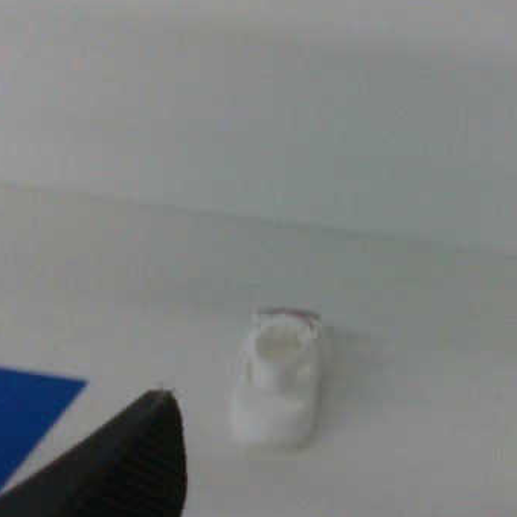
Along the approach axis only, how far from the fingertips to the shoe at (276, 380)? 9 in
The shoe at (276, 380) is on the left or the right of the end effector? left
